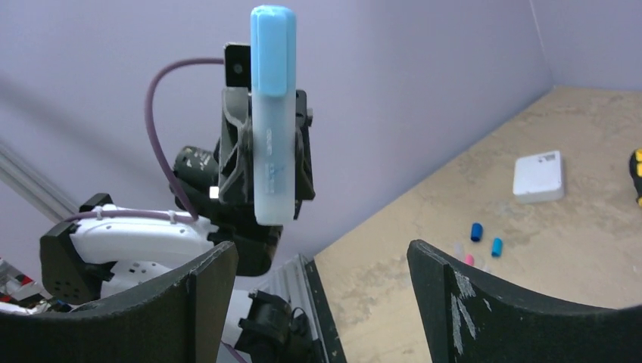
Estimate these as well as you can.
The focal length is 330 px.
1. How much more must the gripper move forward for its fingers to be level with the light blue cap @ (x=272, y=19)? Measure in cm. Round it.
9
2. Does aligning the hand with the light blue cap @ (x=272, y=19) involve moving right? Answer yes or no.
no
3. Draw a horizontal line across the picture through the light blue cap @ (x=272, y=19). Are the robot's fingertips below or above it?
below
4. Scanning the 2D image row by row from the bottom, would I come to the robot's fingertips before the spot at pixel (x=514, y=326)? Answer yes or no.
no
